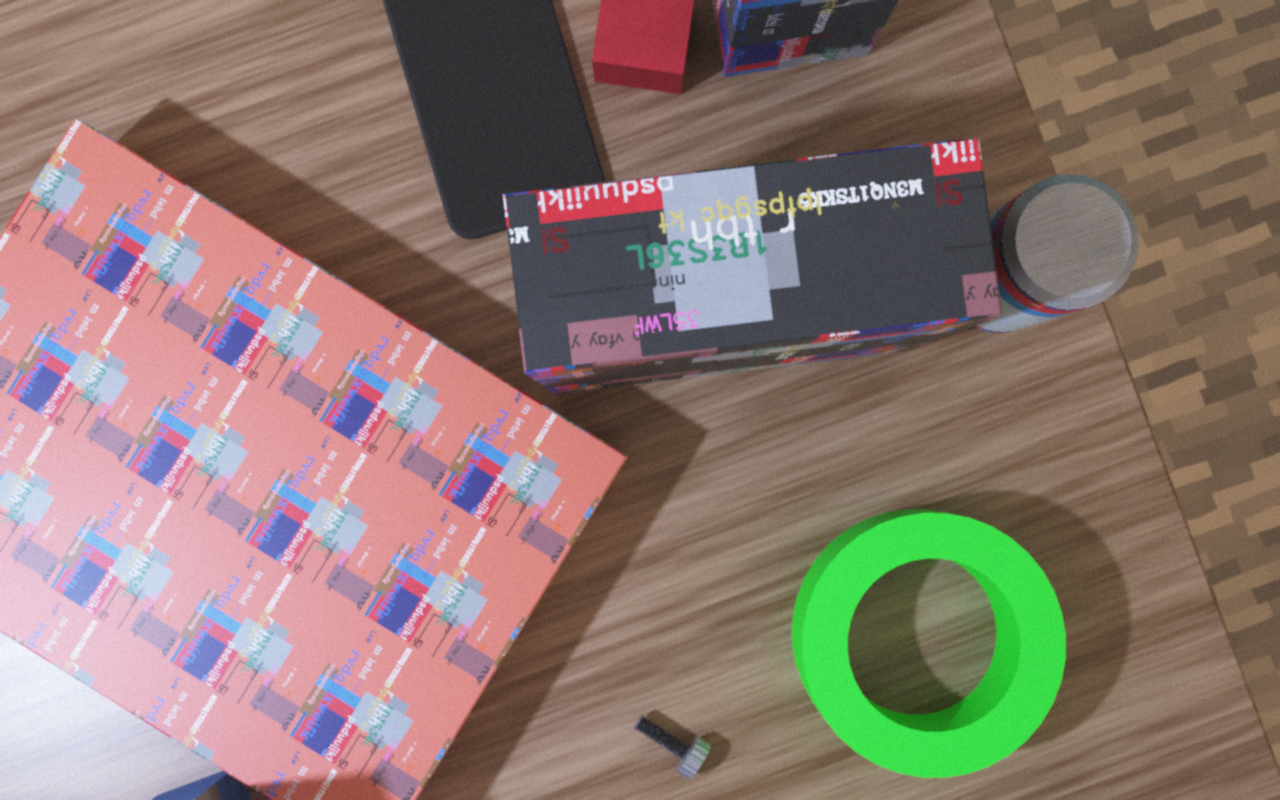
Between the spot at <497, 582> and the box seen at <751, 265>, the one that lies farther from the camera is the spot at <497, 582>.
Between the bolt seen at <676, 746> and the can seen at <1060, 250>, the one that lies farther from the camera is the bolt.
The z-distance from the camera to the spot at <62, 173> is 712 millimeters.
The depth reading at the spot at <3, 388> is 709 millimeters.
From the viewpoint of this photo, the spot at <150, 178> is 712 millimeters away.
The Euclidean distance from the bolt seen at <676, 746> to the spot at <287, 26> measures 383 millimeters.
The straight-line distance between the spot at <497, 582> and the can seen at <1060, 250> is 273 millimeters.
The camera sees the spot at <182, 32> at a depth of 770 millimeters.
